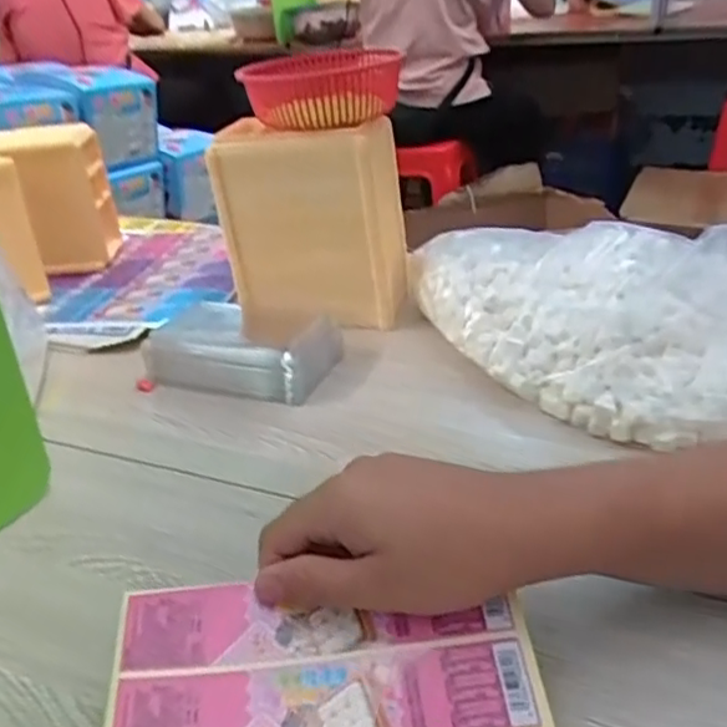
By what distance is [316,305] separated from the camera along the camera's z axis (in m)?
0.659

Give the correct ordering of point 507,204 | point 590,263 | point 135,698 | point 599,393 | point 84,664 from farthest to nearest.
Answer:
point 507,204 > point 590,263 > point 599,393 > point 84,664 > point 135,698

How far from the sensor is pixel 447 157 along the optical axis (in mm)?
2274

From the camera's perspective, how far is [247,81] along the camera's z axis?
2.012ft

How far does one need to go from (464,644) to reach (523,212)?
2.234m

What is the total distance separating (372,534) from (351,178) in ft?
1.196

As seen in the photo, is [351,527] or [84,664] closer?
[351,527]

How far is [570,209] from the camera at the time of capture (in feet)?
7.368

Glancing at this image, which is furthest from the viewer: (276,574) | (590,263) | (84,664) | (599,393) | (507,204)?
(507,204)

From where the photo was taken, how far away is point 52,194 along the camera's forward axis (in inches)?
30.00

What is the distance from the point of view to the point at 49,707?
342 millimetres

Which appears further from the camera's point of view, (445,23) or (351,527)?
(445,23)

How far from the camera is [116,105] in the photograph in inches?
49.22

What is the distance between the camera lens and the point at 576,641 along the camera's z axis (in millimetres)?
347

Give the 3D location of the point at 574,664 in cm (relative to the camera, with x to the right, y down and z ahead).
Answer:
(9.5, 13.5, 33.6)

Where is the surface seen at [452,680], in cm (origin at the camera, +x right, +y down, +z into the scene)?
(3.7, 13.1, 30.8)

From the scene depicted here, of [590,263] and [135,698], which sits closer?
[135,698]

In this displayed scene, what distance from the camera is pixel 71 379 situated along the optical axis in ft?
2.028

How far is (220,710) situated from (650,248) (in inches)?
18.32

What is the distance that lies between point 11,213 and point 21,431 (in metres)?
0.329

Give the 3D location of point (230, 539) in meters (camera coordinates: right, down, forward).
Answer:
(-0.076, 0.101, 0.428)

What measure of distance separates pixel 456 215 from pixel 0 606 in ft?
6.371

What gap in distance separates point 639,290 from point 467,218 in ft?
5.697
